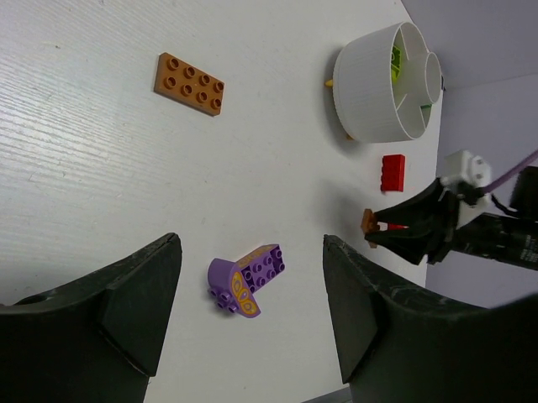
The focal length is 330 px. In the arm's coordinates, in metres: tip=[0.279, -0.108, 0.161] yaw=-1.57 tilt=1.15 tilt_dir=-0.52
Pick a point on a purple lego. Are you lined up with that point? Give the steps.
Purple lego: pixel (234, 281)
Spot straight below the gripper: (110, 229)
Gap right in the image ≈ 0.099 m
Gap up in the image ≈ -0.049 m
Image right, in the arm's axes = (cos(yaw), sin(yaw)) = (cos(-1.57), sin(-1.57)) = (0.001, -1.000)
Image up, in the arm's axes = (-sin(yaw), cos(yaw)) = (1.000, 0.001)
Move = gap right · image right + gap up · image up = 0.099 · (0.001, -1.000) + (-0.049) · (1.000, 0.001) = (-0.049, -0.099) m
Target = tip + move = (0.279, -0.108) + (-0.049, -0.099) = (0.230, -0.207) m
Distance to move = √((-0.049)² + (-0.099)²) = 0.110 m
Lined up (within 0.02 m)? 0.110 ≥ 0.02, so no
